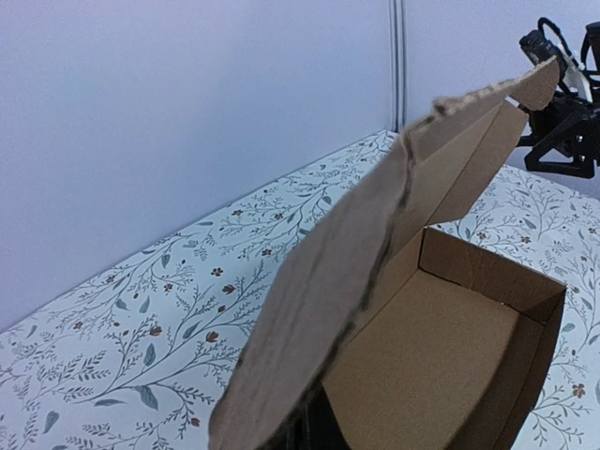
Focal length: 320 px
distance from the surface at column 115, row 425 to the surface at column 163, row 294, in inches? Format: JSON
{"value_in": 7.3}

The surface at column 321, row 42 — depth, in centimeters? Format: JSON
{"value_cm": 57.0}

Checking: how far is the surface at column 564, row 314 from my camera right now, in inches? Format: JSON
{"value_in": 11.0}

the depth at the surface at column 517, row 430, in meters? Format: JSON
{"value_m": 0.173}

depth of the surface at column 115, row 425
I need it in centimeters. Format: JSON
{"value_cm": 23.7}

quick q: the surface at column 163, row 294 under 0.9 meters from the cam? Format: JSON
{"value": true}

